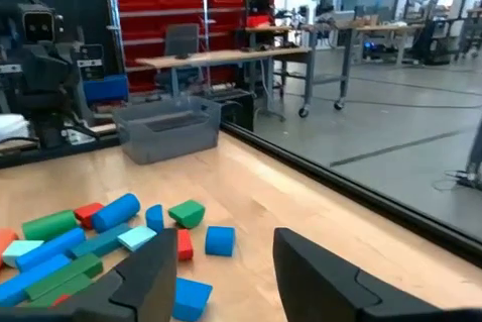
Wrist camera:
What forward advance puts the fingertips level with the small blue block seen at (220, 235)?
22.3 centimetres.
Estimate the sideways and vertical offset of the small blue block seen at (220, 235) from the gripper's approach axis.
1.7 centimetres to the right and 12.4 centimetres down.
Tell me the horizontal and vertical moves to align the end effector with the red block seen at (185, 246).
2.2 centimetres to the left and 12.7 centimetres down.
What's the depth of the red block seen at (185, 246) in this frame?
34.4 centimetres.
